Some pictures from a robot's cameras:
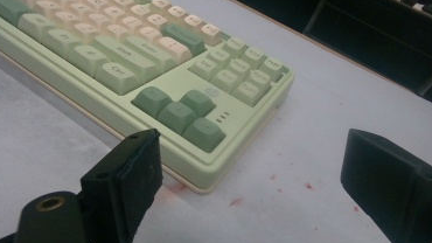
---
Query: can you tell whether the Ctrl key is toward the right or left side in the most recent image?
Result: left
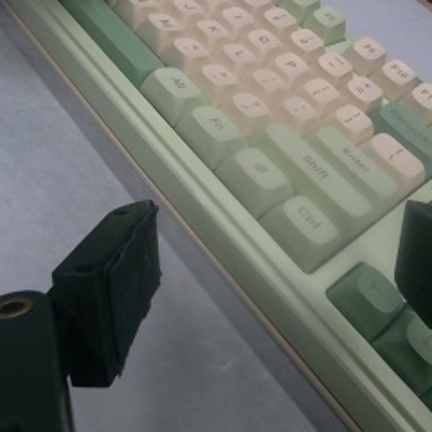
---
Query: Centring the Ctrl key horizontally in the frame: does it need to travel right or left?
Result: left
